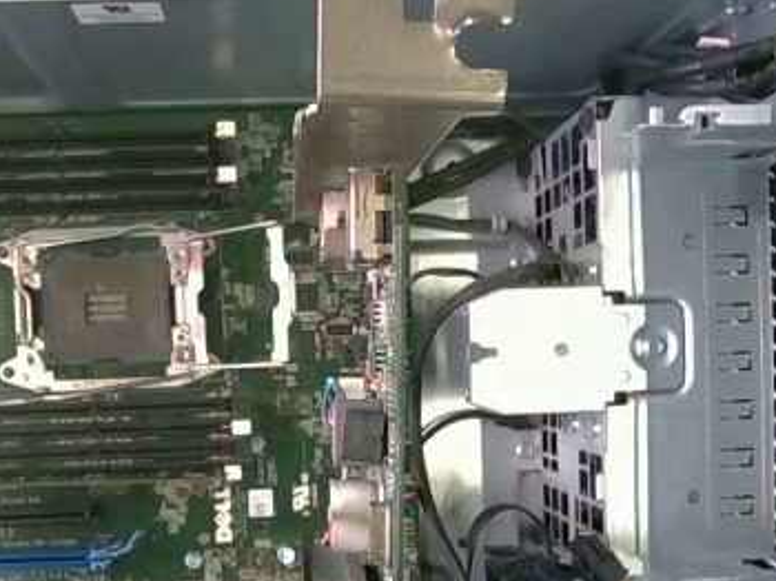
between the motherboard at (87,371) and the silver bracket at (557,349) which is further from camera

motherboard

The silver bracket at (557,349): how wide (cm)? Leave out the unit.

4.9

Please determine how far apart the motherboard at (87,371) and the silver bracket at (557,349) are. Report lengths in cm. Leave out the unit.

21.1

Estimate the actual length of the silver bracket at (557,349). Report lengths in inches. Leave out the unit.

3.3

